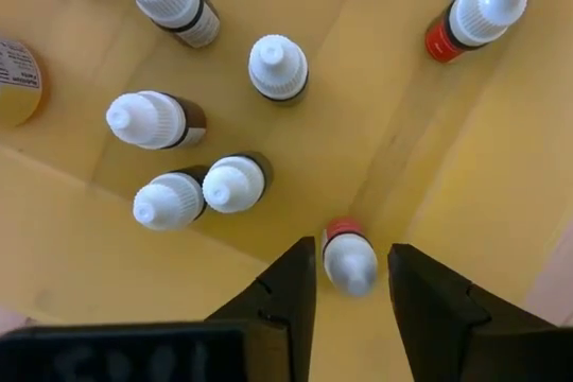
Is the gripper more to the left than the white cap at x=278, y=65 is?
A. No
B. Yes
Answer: A
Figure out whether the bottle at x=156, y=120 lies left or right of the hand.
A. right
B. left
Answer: B
